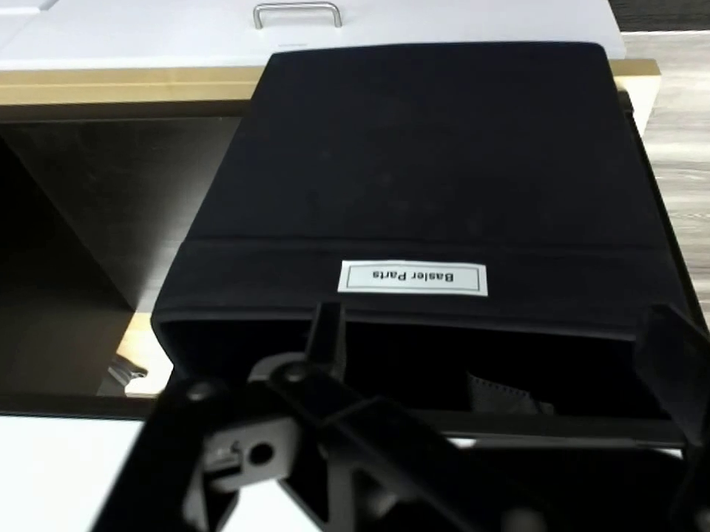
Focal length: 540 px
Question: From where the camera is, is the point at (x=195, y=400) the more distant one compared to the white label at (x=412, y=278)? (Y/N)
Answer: N

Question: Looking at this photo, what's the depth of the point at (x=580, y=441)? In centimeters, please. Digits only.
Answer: 33.1

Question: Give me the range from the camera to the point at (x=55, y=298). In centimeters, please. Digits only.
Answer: 77.0

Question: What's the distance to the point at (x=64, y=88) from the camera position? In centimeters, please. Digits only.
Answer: 66.9

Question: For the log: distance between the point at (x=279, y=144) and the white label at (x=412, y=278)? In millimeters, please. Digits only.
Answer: 178

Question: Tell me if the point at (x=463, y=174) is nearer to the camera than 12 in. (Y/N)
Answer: N

